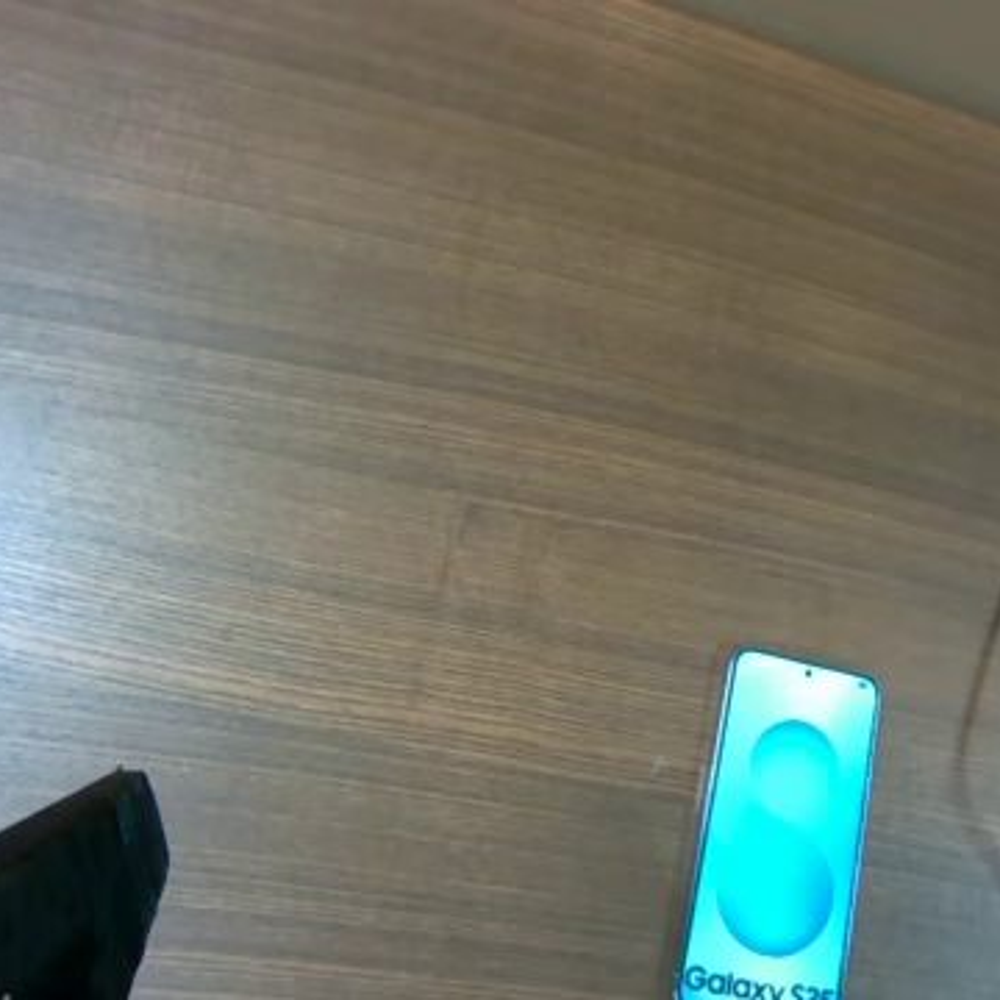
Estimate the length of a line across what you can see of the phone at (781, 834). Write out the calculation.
True size ~ 7.0 cm
Endpoints: (704, 822), (861, 848)
Size in pixels = sqrt((861 - 704)**2 + (848 - 822)**2) = 159 px
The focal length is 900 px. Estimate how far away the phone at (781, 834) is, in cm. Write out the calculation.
Depth = focal length * true size / size in pixels = 900 * 7.0 / 159 = 39.6 cm
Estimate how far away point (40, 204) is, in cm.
37.5
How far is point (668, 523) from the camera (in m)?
0.41
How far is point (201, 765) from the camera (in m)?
0.34
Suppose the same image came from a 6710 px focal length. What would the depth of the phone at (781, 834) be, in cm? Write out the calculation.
Depth = focal length * true size / size in pixels = 6710 * 7.0 / 159 = 295.4 cm
